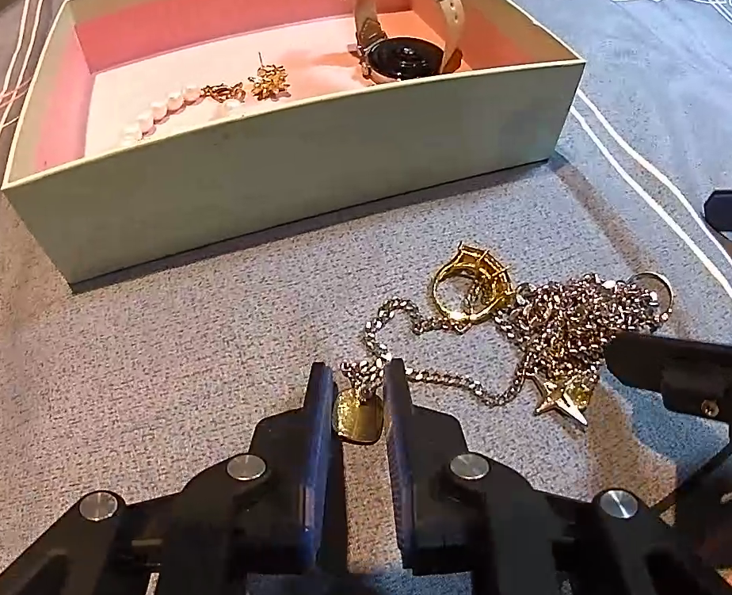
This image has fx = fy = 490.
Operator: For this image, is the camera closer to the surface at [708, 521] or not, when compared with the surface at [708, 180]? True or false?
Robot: True.
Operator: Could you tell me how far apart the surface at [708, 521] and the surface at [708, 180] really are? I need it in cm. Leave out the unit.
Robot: 15.6
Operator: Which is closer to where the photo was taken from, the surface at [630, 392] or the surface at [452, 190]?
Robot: surface at [630, 392]
